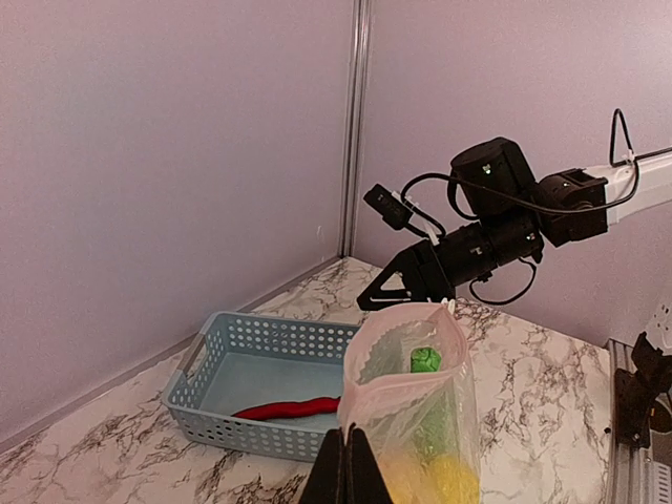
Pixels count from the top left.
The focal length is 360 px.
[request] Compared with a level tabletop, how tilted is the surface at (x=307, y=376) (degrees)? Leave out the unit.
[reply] 1
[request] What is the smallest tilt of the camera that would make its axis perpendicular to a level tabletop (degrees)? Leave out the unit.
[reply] 65
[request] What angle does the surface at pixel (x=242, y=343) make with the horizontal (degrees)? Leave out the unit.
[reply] 87
